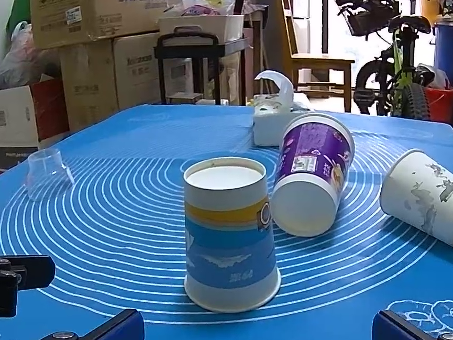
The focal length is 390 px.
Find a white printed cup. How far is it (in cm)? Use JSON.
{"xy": [433, 197], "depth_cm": 29.8}
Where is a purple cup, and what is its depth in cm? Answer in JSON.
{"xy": [315, 174], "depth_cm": 31.1}
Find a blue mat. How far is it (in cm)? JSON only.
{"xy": [108, 223], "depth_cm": 35.8}
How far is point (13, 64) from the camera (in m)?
1.038
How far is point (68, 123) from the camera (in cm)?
113.3
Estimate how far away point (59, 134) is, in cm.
112.0
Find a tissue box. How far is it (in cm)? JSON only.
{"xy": [273, 113], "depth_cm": 51.9}
